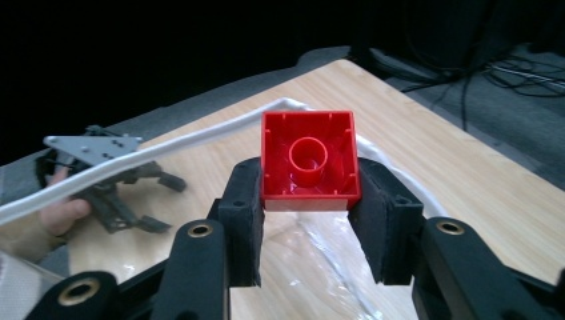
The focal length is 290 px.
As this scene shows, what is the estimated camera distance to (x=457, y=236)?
6.4cm

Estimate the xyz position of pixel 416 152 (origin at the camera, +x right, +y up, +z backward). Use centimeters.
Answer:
(21.0, 1.2, -45.0)

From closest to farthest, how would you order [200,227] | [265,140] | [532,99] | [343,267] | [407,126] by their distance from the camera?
[200,227]
[265,140]
[343,267]
[407,126]
[532,99]

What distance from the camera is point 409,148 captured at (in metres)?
0.46

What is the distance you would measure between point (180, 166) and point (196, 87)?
1034mm

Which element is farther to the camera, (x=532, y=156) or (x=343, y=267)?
(x=532, y=156)

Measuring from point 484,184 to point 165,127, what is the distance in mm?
1315

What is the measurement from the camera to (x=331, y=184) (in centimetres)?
10.4

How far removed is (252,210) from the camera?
7.3cm

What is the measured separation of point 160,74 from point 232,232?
1372 mm

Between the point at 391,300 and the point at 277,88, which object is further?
the point at 277,88

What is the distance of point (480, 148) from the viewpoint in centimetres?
44.5

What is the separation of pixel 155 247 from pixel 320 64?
4.830ft

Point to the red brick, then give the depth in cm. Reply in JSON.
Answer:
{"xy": [308, 159], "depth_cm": 10.8}

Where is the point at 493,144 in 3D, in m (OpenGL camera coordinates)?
(0.951, 0.069, -1.290)

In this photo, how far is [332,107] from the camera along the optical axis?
0.54 m

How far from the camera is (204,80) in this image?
4.619 feet

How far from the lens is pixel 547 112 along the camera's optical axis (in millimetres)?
1399
